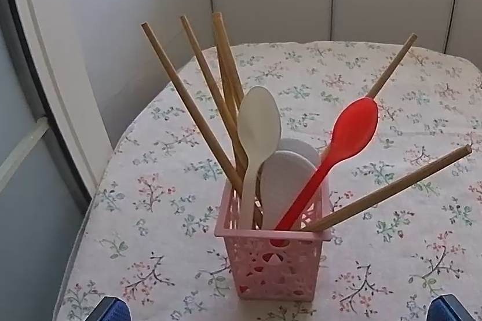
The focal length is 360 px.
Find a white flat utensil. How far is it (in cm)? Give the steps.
Location: (287, 177)
Edges: (261, 176), (293, 199)
Size in the image = sqrt((293 - 261)^2 + (199 - 176)^2) = 39 px
Physical size ≈ 2.9 cm
Depth = focal length * physical size / size in the image = 360 * 2.9 / 39 = 26.8 cm
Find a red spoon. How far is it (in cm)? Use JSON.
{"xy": [339, 149], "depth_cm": 24.0}
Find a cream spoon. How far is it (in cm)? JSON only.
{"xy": [257, 131], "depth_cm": 25.2}
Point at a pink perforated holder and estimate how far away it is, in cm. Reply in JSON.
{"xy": [276, 260], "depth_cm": 26.1}
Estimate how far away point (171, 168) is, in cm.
43.1
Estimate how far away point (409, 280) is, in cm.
32.0
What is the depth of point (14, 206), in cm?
27.2
